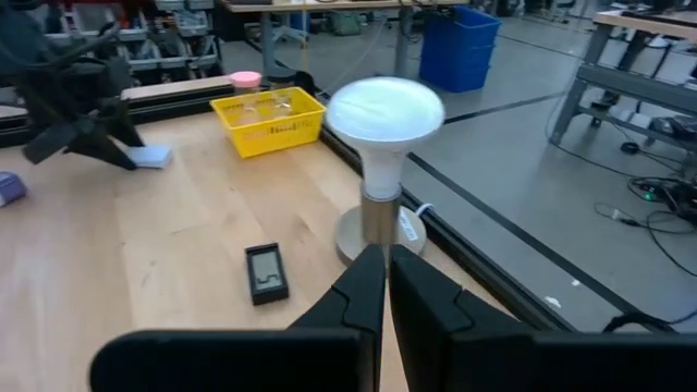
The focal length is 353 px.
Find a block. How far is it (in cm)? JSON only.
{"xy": [149, 156], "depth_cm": 50.1}
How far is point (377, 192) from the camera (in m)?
0.33
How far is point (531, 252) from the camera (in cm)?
154.4
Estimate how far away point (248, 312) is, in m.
0.32
